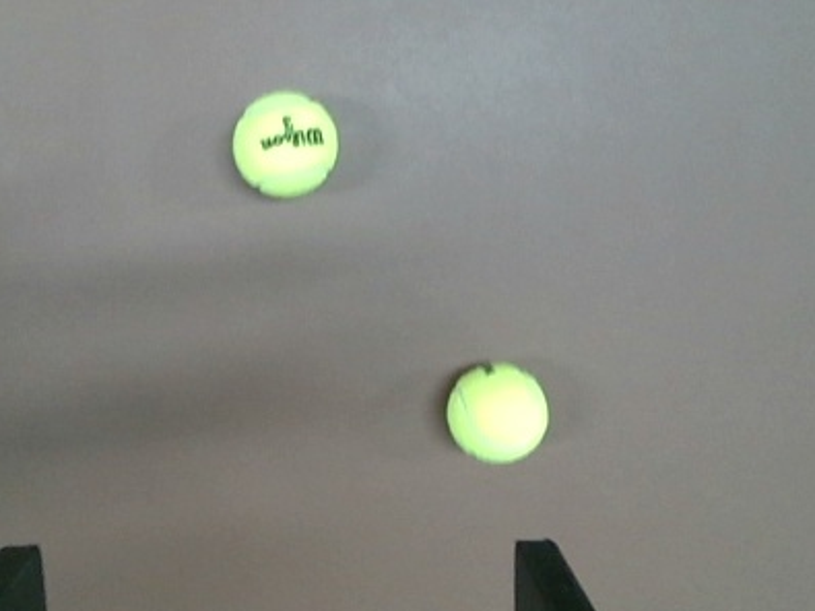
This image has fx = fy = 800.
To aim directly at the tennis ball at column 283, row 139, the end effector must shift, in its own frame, up.
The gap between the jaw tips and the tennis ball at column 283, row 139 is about 36.3 centimeters.
